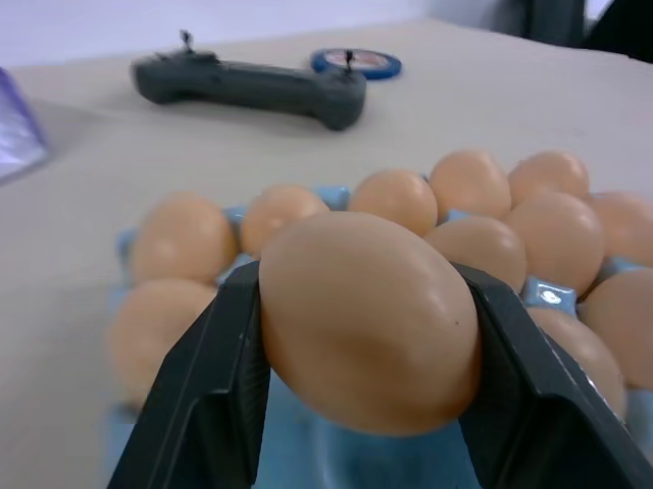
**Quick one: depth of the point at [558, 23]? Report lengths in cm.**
89.9

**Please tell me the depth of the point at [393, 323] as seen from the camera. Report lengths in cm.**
6.6

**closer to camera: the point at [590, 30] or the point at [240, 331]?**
point at [240, 331]

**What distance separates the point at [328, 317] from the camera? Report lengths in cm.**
6.8

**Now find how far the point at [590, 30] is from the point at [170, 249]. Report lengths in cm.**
112.4

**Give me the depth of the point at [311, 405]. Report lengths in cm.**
7.4

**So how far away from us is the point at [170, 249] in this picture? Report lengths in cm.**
15.5

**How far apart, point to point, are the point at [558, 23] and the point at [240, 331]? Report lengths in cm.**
112.1

